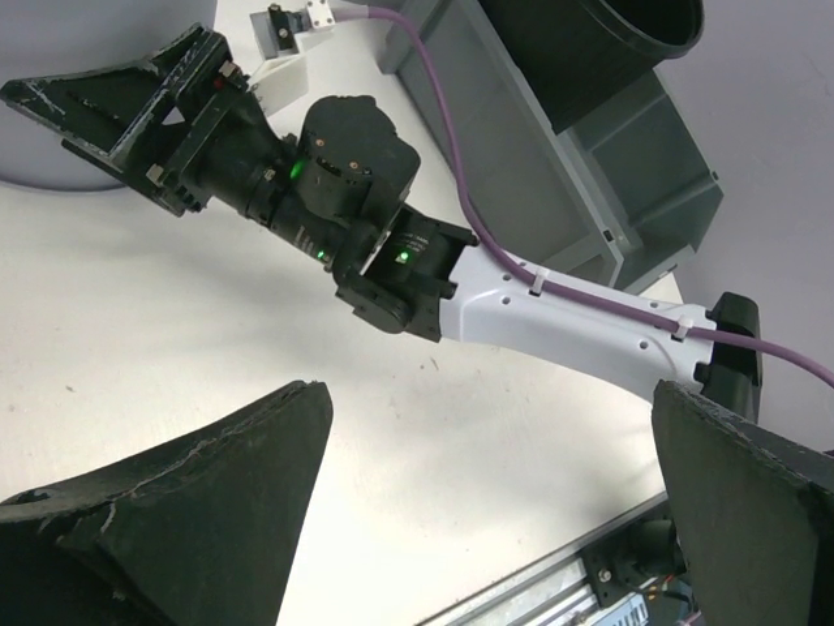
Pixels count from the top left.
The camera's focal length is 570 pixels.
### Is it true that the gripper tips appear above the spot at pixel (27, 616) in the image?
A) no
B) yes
B)

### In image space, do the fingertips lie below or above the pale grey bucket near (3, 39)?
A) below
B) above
A)

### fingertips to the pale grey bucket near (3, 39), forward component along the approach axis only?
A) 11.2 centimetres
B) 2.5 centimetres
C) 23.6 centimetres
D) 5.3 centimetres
C)

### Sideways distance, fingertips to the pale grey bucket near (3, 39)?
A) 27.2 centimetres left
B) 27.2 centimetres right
A)

